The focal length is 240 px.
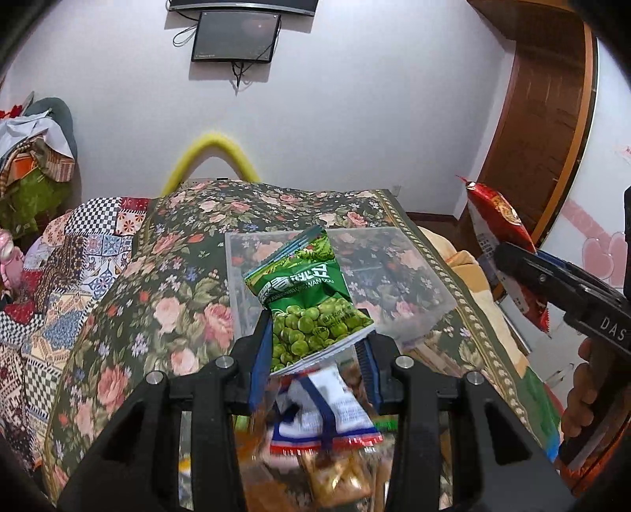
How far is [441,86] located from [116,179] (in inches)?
83.69

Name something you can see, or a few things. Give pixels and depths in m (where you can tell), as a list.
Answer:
- clear plastic box [413,283]
- green pea packet [305,299]: 0.111 m
- floral bedspread [157,283]: 0.274 m

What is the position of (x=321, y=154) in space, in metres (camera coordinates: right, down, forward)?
(0.034, -0.594, 1.345)

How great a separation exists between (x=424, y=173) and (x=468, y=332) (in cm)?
166.8

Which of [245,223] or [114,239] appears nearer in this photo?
[245,223]

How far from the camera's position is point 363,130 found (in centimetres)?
131.2

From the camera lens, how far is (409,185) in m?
1.70

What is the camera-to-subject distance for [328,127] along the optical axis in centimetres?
124.1

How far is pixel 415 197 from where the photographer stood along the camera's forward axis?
1.81m

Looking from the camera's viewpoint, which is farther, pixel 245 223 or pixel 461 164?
pixel 461 164

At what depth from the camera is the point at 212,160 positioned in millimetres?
1154

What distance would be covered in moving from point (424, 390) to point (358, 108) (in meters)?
1.47

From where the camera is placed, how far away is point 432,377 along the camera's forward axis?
0.07 metres

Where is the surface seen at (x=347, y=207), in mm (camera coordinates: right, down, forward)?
(75, -112, 565)

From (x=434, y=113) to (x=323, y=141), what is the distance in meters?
0.85

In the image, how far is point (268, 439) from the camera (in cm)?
15.6

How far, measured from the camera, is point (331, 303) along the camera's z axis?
106mm

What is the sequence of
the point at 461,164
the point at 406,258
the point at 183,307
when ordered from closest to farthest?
the point at 183,307 → the point at 406,258 → the point at 461,164
